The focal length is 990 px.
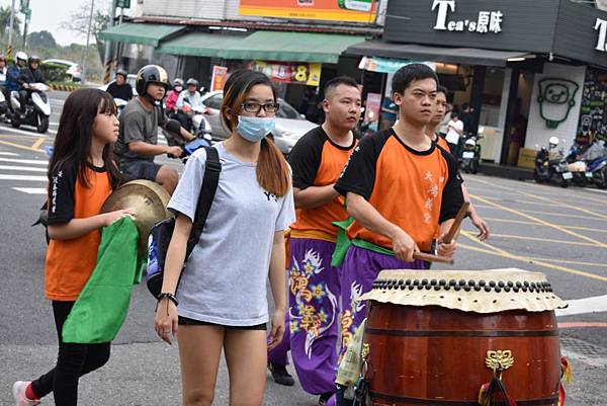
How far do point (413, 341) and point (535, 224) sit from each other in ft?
40.9

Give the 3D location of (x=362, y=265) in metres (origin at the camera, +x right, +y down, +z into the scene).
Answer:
(0.29, 0.31, 4.85)

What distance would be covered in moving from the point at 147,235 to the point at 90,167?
1.30 ft

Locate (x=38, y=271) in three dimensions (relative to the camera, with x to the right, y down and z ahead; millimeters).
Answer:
(-2242, 583, 8430)

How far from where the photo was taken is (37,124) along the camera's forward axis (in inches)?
848

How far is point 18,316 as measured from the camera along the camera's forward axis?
6938mm

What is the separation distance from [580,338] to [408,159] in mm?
3949

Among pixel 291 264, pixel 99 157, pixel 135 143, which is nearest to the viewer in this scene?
pixel 99 157

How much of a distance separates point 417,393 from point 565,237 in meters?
11.4

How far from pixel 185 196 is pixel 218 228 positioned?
0.18 meters

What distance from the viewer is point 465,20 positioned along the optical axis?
28812 millimetres

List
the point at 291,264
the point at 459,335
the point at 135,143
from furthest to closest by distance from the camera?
1. the point at 135,143
2. the point at 291,264
3. the point at 459,335

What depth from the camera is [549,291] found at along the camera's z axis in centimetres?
374

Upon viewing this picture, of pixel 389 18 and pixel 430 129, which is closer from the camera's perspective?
pixel 430 129

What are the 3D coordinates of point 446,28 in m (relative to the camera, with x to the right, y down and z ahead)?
(4.20, -5.10, 29.17)

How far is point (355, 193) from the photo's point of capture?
4.60m

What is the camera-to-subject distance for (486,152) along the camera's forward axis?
29375mm

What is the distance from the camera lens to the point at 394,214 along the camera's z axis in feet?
15.3

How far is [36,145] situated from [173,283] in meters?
15.9

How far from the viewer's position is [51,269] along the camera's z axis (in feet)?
14.5

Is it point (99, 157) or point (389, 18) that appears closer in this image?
point (99, 157)

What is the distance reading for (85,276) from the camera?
4383mm

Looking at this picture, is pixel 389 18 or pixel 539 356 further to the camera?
pixel 389 18
